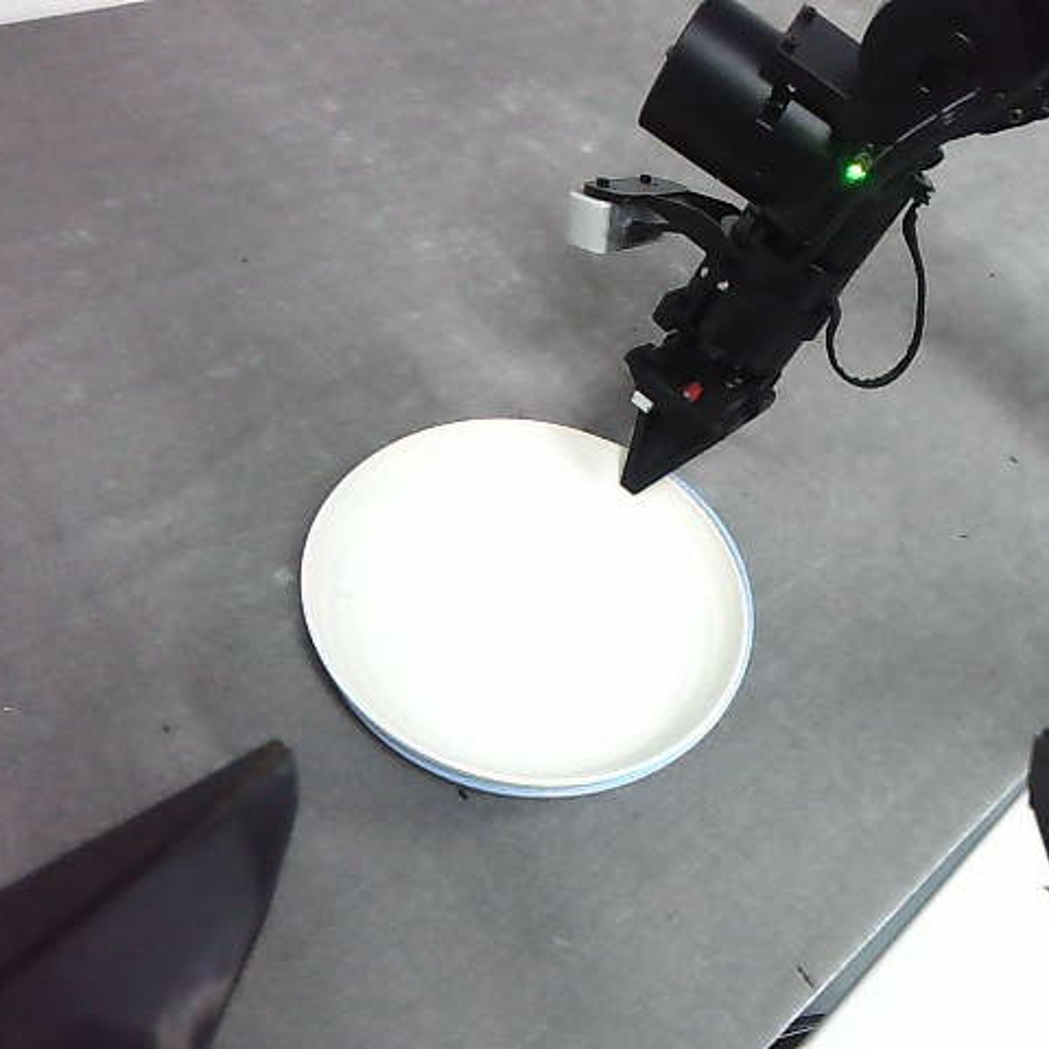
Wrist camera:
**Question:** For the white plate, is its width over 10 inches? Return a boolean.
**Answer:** false

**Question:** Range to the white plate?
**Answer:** 18.4 inches

